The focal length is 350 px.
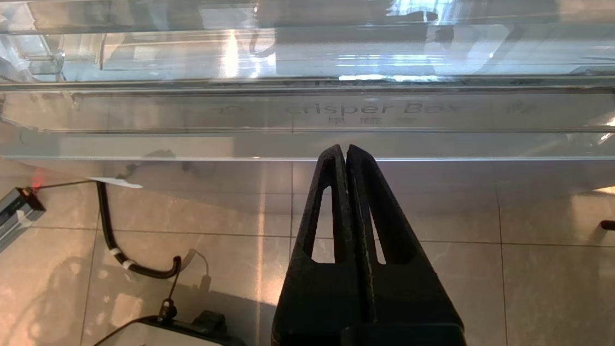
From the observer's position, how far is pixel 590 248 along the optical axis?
97.6 cm

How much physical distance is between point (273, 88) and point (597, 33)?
234 mm

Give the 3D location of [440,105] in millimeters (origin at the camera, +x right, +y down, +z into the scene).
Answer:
(106, -54, 279)

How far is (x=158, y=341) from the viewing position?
808 millimetres

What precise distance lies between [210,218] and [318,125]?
0.91 metres

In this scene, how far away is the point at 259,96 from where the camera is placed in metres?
0.29

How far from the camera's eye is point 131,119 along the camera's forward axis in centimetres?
29.9

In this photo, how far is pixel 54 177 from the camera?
1160mm

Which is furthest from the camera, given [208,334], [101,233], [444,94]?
[101,233]

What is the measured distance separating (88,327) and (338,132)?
1.18 metres

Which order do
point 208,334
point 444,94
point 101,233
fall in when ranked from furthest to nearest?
1. point 101,233
2. point 208,334
3. point 444,94

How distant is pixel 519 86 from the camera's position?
0.897 feet

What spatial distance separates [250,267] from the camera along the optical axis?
1076 mm

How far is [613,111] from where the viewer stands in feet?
0.87

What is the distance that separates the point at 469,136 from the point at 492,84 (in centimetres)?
4.6

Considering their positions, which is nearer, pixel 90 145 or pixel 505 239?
pixel 90 145

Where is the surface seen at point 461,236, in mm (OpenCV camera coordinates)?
(448, 185, 1022)

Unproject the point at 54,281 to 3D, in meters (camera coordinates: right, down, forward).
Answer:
(-0.799, 0.341, 1.129)

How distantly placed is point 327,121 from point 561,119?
183 millimetres

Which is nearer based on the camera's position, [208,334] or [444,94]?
[444,94]

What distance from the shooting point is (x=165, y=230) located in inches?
44.21

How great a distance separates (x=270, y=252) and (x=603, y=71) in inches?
37.05

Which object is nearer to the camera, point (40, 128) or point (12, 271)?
point (40, 128)
